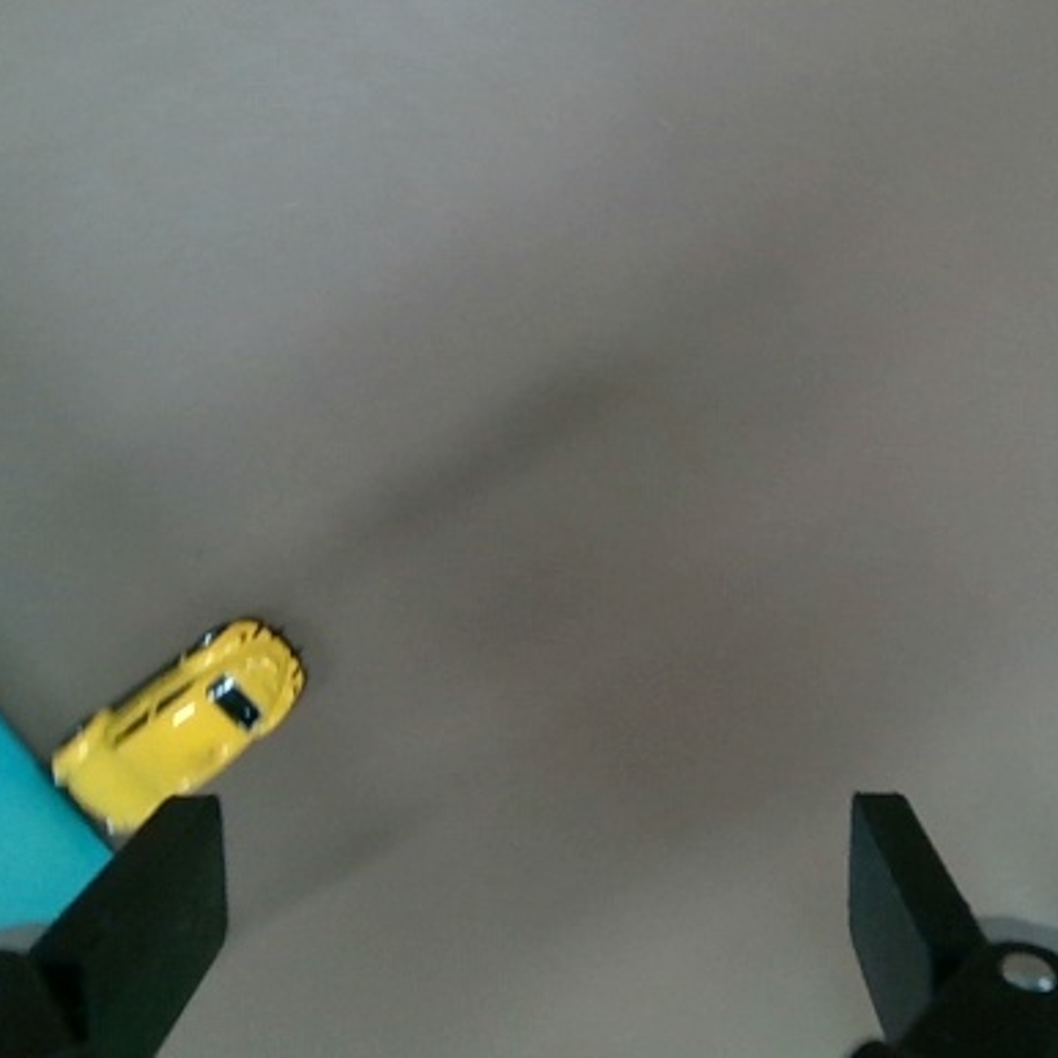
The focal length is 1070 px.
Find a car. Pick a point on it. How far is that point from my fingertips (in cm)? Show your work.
Where the fingertips would meet: pixel (539, 813), depth ≈ 16.4 cm
Car: pixel (154, 744), depth ≈ 42.4 cm
Forward = object depth − fingertip depth = 42.4 − 16.4 = 26.0 cm
Right of the fingertips ≈ -17.1 cm
Down from the fingertips ≈ 7.1 cm
Total distance = √(forward² + right² + down²) = √(26.0² + (-17.1)² + 7.1²) = 31.9 cm
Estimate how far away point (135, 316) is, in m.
0.40
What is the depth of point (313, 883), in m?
0.48
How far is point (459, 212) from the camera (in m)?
0.41
